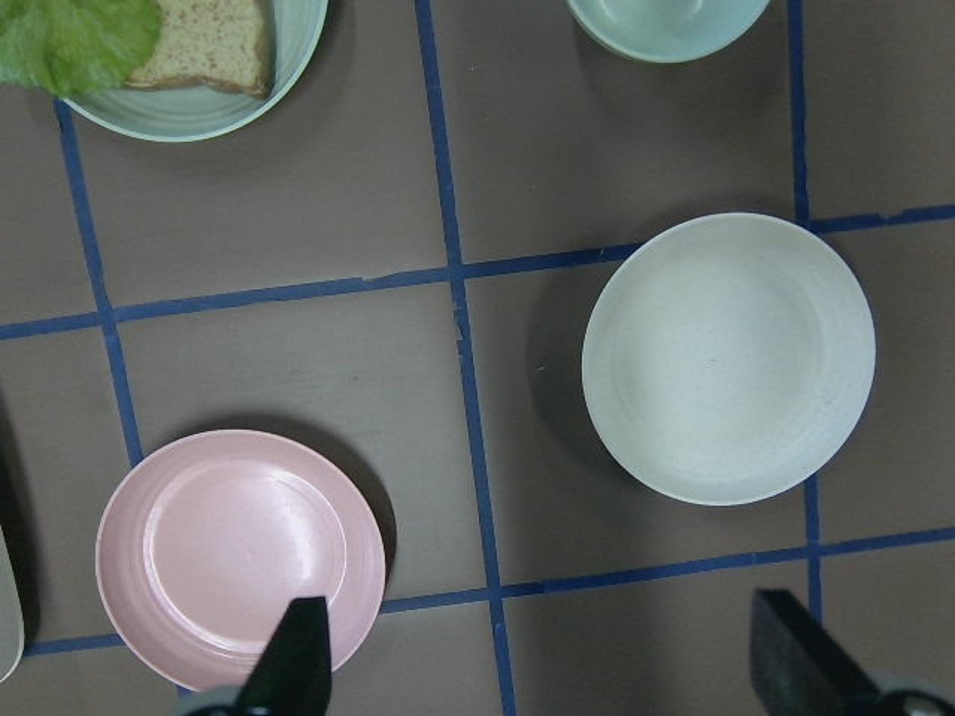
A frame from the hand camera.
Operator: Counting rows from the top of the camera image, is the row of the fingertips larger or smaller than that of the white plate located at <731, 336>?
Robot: larger
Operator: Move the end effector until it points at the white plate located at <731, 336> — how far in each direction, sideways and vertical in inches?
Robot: right 6.3 inches, up 1.5 inches
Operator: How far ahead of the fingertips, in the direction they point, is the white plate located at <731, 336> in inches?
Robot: about 13.2 inches
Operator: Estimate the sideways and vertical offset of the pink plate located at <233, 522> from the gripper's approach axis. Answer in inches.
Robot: left 7.7 inches, down 3.9 inches
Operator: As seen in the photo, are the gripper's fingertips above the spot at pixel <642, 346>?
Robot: no
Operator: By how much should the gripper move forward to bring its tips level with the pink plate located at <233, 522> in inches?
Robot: about 13.1 inches
